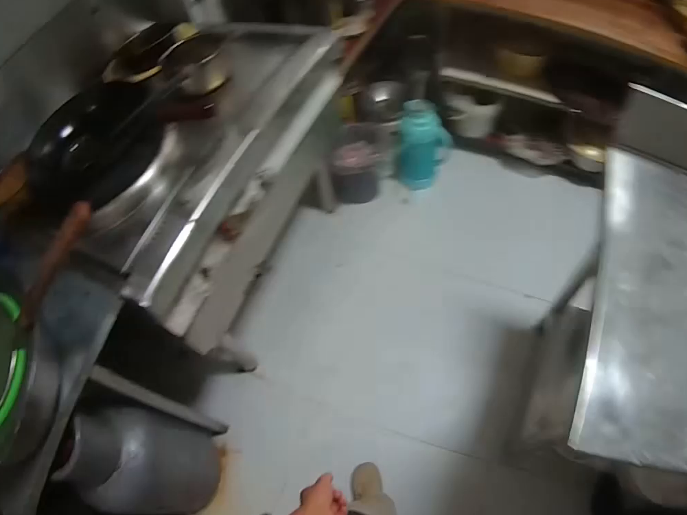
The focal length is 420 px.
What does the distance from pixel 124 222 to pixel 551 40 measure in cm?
150.0

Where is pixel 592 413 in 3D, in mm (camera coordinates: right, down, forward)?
(334, 218, 475)

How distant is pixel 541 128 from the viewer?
5.062ft

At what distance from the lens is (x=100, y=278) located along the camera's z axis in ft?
2.36

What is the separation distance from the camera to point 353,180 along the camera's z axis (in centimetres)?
159.6

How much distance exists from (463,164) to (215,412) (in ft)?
4.49

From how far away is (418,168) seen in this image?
63.28 inches

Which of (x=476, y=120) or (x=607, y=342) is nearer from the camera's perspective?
(x=607, y=342)

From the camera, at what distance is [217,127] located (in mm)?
959

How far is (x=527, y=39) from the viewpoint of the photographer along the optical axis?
4.377 ft

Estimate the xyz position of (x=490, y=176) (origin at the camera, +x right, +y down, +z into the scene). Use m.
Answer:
(0.626, -0.348, 1.701)

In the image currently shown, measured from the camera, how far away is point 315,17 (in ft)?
3.86

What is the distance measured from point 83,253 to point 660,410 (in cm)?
106.1

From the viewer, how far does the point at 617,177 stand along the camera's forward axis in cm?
65.3

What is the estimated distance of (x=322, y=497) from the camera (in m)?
0.53

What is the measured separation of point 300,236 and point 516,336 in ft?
2.91

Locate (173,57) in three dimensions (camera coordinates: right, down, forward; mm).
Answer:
(-467, -526, 973)

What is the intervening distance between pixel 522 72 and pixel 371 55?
70.2 cm

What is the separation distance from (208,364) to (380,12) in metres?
1.53
